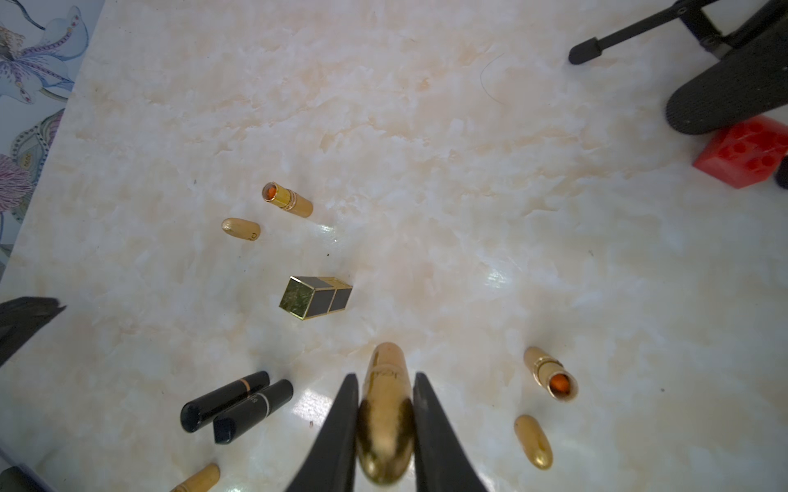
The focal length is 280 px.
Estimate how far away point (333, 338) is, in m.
0.26
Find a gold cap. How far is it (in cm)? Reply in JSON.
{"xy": [532, 438], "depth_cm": 19.1}
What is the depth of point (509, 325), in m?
0.23
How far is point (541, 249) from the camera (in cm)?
22.8
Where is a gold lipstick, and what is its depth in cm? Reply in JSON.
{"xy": [384, 426], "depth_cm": 7.4}
